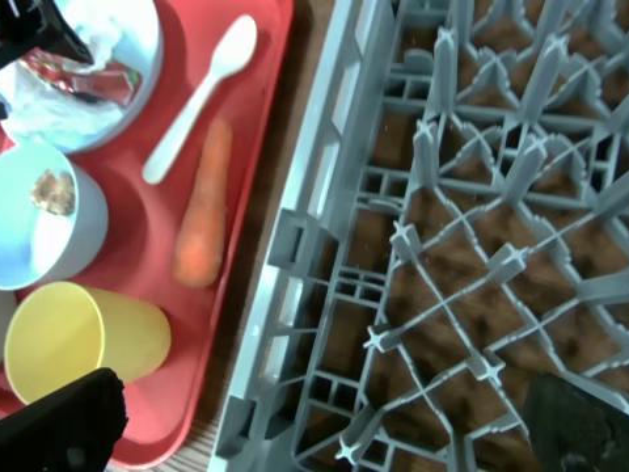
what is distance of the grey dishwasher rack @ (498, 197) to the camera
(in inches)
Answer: Somewhere near 10.6 in.
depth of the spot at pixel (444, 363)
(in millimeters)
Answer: I'd estimate 270 mm.
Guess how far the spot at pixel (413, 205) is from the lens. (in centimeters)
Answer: 29.1 cm from the camera.
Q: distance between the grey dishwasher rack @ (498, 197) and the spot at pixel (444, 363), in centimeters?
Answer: That's roughly 11.2 cm.
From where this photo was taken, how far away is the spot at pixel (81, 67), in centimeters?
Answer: Its depth is about 38.7 cm.
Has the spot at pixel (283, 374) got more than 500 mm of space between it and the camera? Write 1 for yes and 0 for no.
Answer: 0
